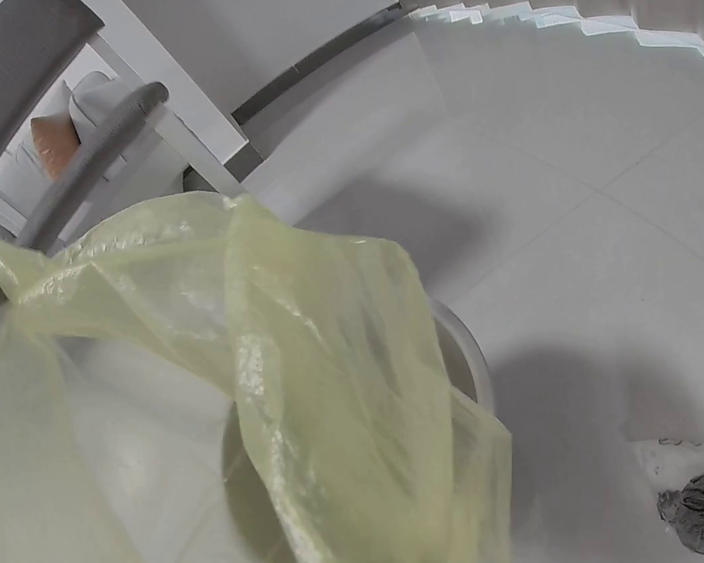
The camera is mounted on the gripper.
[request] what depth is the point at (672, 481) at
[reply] It's roughly 0.199 meters from the lens.
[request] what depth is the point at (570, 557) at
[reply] It's roughly 0.236 meters from the lens.
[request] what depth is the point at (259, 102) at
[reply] It's roughly 1.827 meters from the lens.
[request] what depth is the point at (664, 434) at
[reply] It's roughly 0.258 meters from the lens.
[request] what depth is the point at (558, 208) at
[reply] It's roughly 0.516 meters from the lens.
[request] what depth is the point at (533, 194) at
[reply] It's roughly 0.562 meters from the lens.
